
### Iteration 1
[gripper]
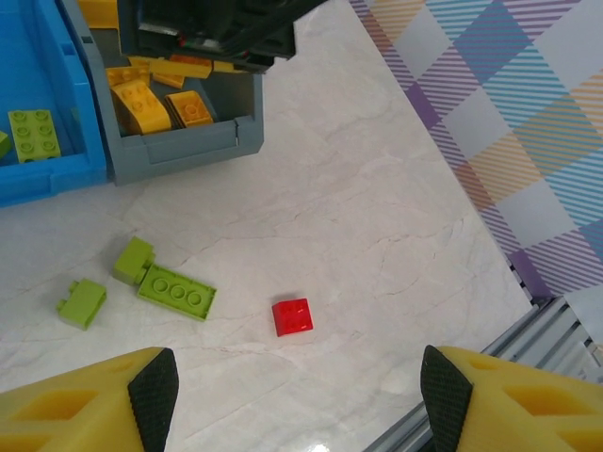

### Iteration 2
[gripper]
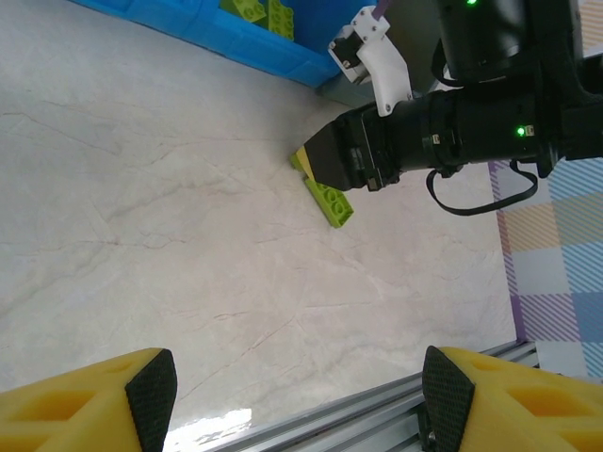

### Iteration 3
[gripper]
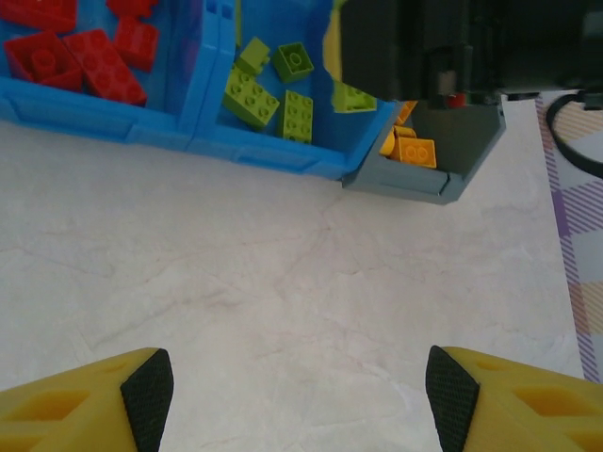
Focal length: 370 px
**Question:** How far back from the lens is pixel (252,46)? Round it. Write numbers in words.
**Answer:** thirty-four centimetres

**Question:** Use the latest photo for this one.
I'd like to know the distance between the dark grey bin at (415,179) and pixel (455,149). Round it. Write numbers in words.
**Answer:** eight centimetres

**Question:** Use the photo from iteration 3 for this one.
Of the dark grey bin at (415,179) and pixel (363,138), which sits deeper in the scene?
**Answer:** the dark grey bin at (415,179)

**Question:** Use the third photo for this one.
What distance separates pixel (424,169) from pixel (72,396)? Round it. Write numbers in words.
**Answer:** thirty-eight centimetres

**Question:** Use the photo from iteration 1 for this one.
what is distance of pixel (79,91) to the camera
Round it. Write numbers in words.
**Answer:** twenty-six centimetres

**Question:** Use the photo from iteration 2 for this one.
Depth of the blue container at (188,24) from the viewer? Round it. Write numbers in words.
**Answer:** twenty-eight centimetres

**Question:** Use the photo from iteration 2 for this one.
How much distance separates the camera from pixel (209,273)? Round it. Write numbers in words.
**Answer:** thirty centimetres

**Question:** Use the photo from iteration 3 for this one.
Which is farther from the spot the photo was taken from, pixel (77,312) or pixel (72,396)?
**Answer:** pixel (77,312)

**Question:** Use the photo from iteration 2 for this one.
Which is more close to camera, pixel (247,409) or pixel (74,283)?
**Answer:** pixel (74,283)

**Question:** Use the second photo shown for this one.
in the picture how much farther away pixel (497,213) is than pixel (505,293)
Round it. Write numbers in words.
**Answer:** eleven centimetres

